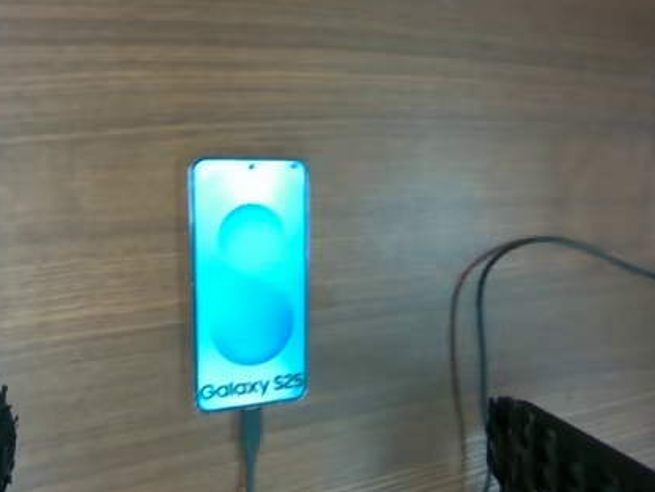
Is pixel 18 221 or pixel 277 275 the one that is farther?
pixel 277 275

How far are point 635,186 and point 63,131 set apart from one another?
434 mm

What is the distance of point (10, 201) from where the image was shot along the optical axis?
0.239 meters

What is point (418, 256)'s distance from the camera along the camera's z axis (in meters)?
0.356

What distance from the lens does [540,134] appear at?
15.63 inches

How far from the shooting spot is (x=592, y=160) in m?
0.424

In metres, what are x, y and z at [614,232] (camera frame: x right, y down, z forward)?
(0.229, -0.011, 0.443)

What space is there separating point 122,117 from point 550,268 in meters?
0.328

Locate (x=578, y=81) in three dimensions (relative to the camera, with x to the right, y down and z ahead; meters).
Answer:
(0.188, -0.124, 0.410)

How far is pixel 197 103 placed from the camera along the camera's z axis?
0.915ft

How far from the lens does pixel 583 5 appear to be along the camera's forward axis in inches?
15.98

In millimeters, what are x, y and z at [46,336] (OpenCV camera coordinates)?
(-148, 48, 252)

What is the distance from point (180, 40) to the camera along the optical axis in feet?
0.891

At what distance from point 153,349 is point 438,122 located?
0.770ft

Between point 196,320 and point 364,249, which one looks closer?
point 196,320

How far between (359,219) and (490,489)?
23.9cm

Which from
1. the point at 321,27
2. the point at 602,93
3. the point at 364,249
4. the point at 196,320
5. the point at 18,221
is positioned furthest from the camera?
the point at 602,93

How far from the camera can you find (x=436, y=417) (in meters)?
0.377

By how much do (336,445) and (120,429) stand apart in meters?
0.141

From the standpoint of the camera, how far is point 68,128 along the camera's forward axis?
0.817 ft

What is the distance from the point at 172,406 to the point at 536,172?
0.999 ft

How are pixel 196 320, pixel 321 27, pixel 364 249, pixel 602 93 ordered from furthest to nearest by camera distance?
1. pixel 602 93
2. pixel 364 249
3. pixel 321 27
4. pixel 196 320

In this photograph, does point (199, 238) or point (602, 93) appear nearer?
point (199, 238)
